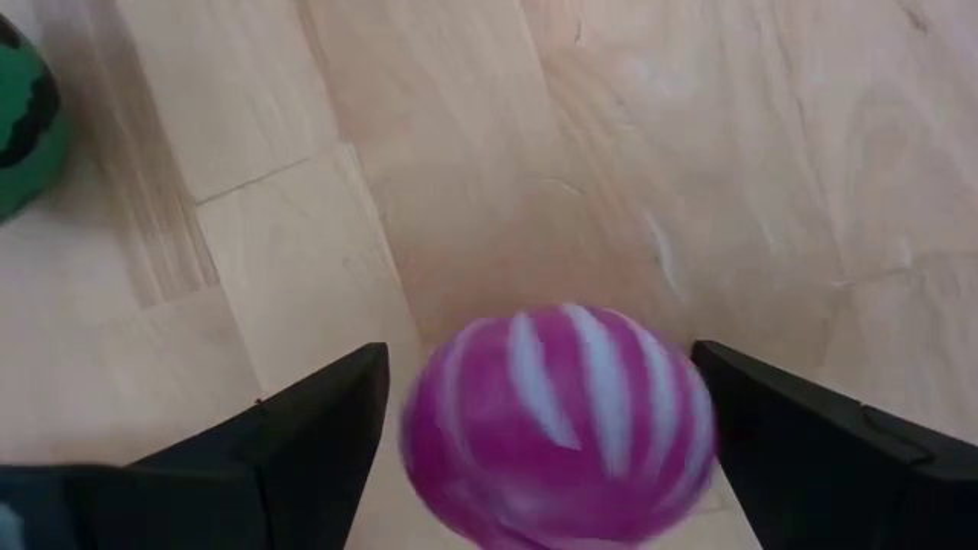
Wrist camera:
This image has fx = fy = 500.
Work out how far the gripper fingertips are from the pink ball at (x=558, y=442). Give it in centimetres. Around 3.6 centimetres, I'd say.
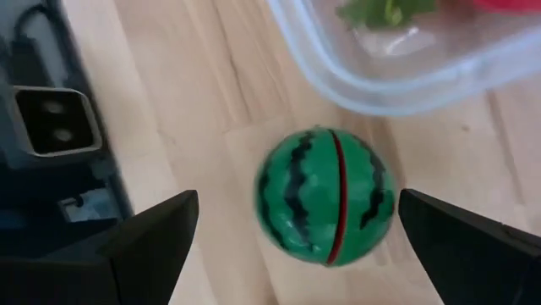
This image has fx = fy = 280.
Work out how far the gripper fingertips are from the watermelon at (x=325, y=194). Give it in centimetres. Around 1.4 centimetres, I'd say.
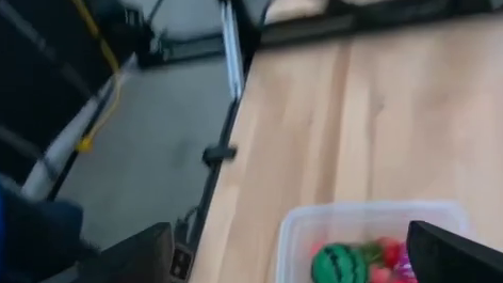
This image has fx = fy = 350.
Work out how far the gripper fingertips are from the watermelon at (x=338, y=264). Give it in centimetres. Around 24.2 centimetres, I'd say.
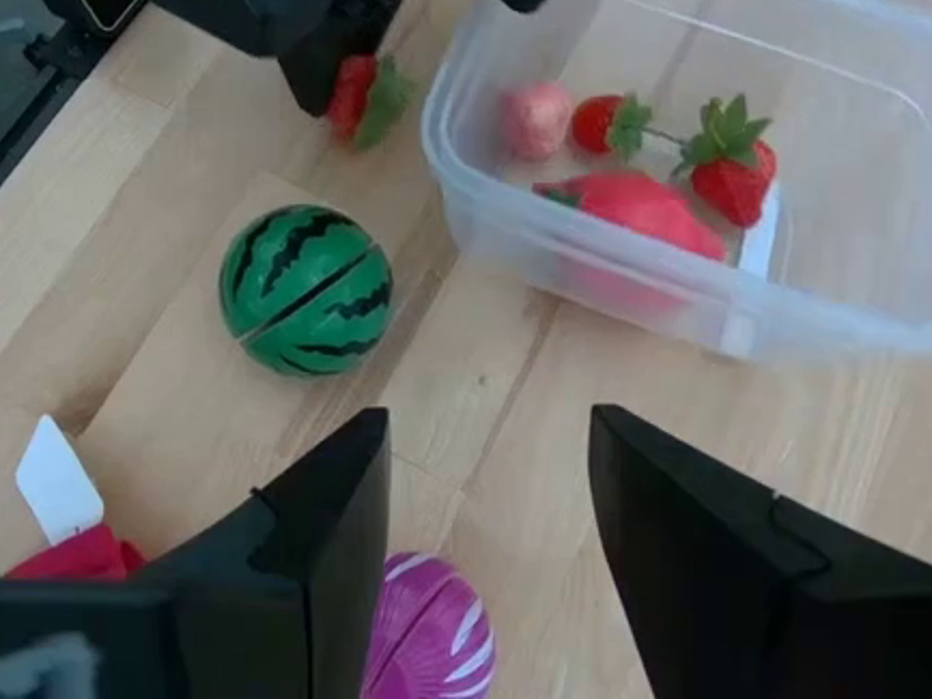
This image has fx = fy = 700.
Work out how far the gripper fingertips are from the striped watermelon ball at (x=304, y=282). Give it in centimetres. Around 12.9 centimetres, I'd say.
